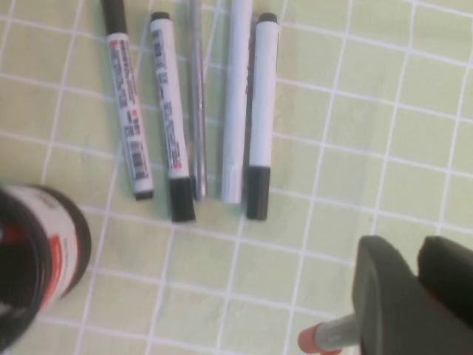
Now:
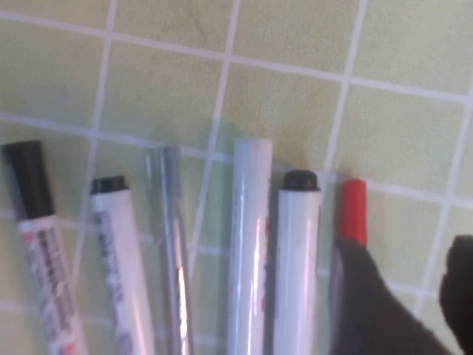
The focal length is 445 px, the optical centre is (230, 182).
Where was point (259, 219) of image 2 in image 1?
[245, 39]
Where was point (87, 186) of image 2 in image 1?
[146, 24]
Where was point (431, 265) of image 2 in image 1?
[339, 76]
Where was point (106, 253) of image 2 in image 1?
[159, 54]
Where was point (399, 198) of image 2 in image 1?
[321, 37]
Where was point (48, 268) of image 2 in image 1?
[124, 62]
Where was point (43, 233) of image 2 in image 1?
[122, 42]
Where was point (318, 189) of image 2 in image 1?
[277, 23]
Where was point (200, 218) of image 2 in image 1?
[211, 46]
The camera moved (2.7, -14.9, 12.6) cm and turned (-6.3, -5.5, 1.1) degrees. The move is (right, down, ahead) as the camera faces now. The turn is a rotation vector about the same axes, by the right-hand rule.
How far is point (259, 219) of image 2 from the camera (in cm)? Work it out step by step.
Same point in image 1: (245, 39)
Lens distortion: small
Without the rotation = (245, 39) rotated by (6.3, 5.5, -1.1) degrees = (286, -19)
Shift in y = -19 − 219 = -238 px
Pixels from centre = -19 − 182 = -201 px
Depth = (focal length × move down − pixels from centre × move ahead) ÷ shift = (445 × (-14.9) − (-201) × 12.6) ÷ (-238) = (-6630.5 − (-2532.6)) ÷ (-238) = -4097.9 ÷ (-238) = 17.2 cm
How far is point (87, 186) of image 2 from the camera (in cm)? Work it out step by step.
Same point in image 1: (146, 24)
Lens distortion: small
Without the rotation = (146, 24) rotated by (6.3, 5.5, -1.1) degrees = (183, -30)
Shift in y = -30 − 186 = -216 px
Pixels from centre = -30 − 182 = -212 px
Depth = (focal length × move down − pixels from centre × move ahead) ÷ shift = (445 × (-14.9) − (-212) × 12.6) ÷ (-216) = (-6630.5 − (-2671.2)) ÷ (-216) = -3959.3 ÷ (-216) = 18.3 cm
